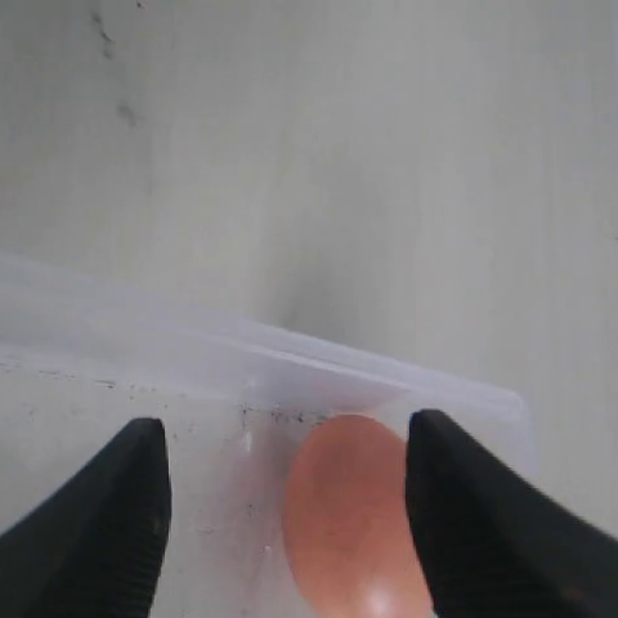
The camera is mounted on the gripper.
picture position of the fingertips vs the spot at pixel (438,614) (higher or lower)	Higher.
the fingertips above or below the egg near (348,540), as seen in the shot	Above.
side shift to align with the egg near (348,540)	1.6 cm right.
